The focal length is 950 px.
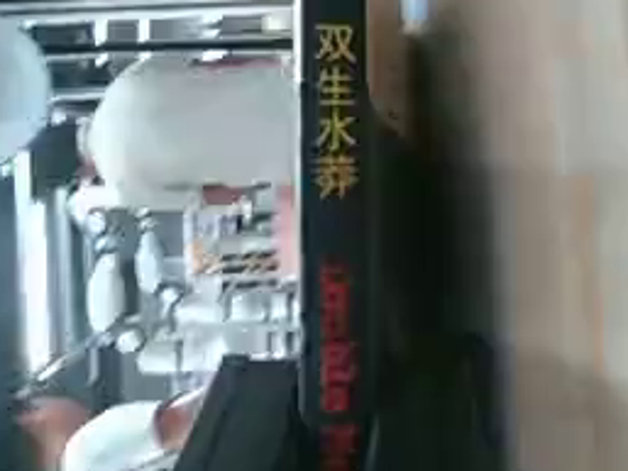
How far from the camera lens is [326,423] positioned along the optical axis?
0.129m

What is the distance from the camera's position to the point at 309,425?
129 millimetres

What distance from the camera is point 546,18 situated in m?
0.189

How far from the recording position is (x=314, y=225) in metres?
0.127

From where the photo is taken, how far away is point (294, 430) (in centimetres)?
12.9

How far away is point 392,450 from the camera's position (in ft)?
0.406

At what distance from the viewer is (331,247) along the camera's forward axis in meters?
0.128

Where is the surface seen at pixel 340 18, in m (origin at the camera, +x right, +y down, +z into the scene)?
(0.004, -0.029, 0.125)

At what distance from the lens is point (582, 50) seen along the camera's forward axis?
18.9 cm

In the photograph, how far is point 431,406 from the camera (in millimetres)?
133

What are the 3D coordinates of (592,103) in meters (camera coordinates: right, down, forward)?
(0.057, -0.027, 0.189)

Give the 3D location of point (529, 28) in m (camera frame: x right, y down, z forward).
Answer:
(0.045, -0.043, 0.190)
